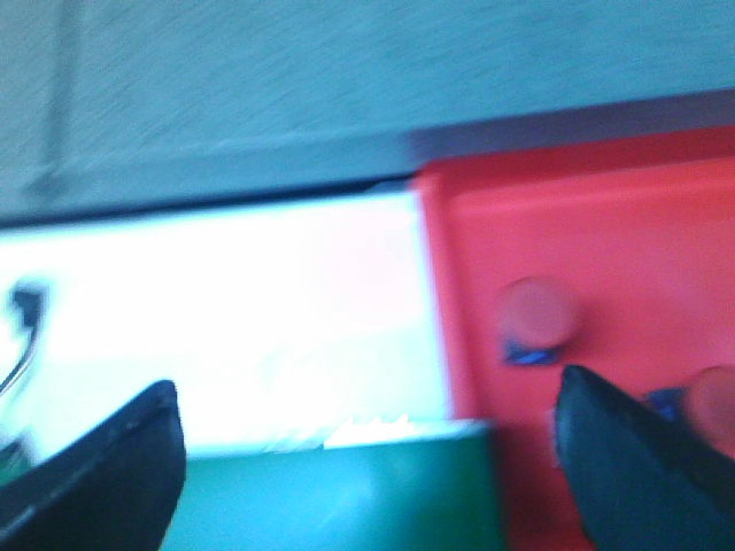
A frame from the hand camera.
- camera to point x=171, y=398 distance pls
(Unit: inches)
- 4.2 inches
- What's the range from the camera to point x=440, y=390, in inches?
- 13.8 inches
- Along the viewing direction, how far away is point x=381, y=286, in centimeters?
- 37.8 centimeters
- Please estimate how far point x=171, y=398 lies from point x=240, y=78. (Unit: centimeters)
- 26.7 centimeters
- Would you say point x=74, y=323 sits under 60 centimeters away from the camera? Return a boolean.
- True
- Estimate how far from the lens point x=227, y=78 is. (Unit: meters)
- 0.335 meters
